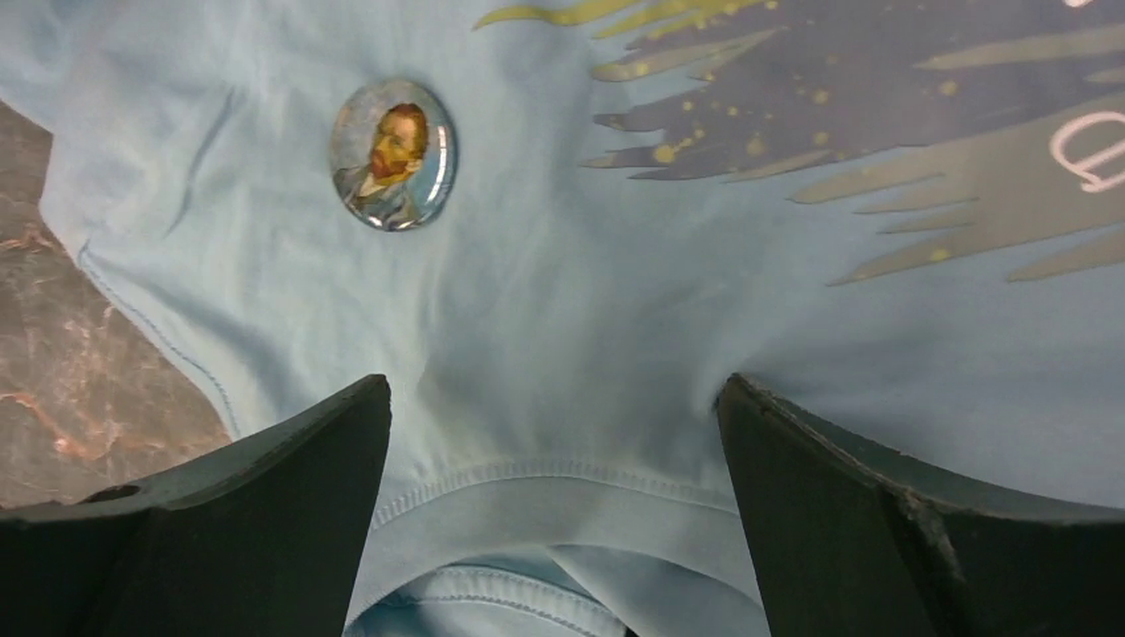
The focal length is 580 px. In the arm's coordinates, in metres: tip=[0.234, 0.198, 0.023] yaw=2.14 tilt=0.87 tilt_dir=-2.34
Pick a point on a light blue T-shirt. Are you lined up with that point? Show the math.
Light blue T-shirt: pixel (791, 189)
Where the gripper would land if lowered straight down: (566, 377)
Error right in the picture ≈ 0.059 m
Error up in the picture ≈ 0.050 m
Picture right, in the arm's axes = (cos(yaw), sin(yaw)) = (cos(2.14), sin(2.14)) = (-0.539, 0.842)
Picture up, in the arm's axes = (-sin(yaw), cos(yaw)) = (-0.842, -0.539)
Move = error right * picture right + error up * picture up = 0.059 * (-0.539, 0.842) + 0.050 * (-0.842, -0.539) = (-0.074, 0.023) m
Target = tip + move = (0.234, 0.198) + (-0.074, 0.023) = (0.160, 0.221) m
Length of the move = sqrt((-0.074)^2 + 0.023^2) = 0.077 m
Lined up (within 0.02 m)? 0.077 >= 0.02, so no
